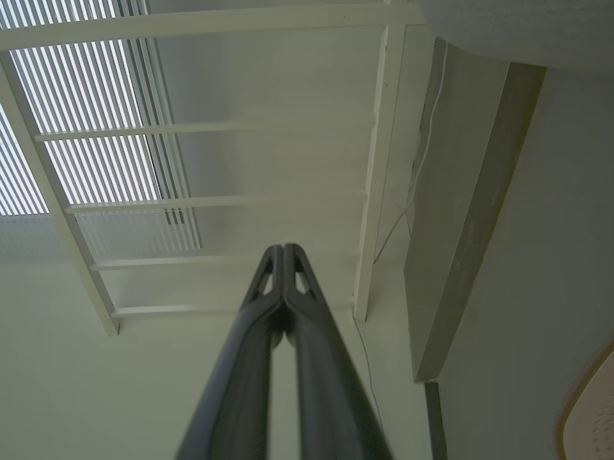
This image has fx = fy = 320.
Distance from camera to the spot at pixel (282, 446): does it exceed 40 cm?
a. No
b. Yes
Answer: b
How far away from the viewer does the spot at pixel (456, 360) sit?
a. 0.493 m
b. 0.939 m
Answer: b
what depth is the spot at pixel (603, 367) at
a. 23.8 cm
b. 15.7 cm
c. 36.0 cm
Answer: c
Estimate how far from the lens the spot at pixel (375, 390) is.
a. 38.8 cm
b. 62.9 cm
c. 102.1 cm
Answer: c
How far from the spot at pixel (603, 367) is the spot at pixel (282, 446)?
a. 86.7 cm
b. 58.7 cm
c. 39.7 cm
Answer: a
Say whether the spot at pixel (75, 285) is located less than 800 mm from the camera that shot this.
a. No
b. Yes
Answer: a
